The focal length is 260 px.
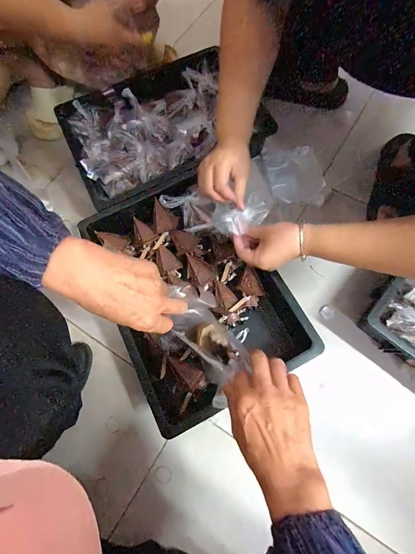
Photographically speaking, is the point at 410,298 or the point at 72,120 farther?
the point at 72,120

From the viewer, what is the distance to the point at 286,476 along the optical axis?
247 millimetres

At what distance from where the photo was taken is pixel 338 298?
0.561 m

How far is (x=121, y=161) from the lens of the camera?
22.83 inches

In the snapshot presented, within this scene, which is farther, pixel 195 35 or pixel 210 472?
pixel 195 35

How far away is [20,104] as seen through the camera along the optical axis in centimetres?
63.1

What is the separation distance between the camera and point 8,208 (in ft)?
0.731

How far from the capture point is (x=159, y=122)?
2.076ft

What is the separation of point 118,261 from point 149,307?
58 mm

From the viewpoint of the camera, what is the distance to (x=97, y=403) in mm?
527

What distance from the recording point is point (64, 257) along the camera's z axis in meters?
0.242

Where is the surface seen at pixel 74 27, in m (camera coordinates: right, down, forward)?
(-0.244, -0.455, 0.483)

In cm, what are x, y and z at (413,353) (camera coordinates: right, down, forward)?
(34.7, 12.8, 44.5)

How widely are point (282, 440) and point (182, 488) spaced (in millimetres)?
344

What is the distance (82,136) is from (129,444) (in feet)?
2.288

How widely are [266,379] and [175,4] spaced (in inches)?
38.32

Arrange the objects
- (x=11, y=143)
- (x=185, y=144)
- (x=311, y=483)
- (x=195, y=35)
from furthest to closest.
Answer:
(x=195, y=35) → (x=11, y=143) → (x=185, y=144) → (x=311, y=483)

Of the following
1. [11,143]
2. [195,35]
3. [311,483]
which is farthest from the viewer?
[195,35]

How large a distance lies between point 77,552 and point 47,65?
30.95 inches

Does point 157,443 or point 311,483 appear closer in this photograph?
point 311,483

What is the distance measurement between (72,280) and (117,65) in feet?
1.891

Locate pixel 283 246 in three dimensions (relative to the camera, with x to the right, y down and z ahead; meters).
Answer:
(0.109, -0.045, 0.383)

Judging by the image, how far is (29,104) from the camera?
63.2cm
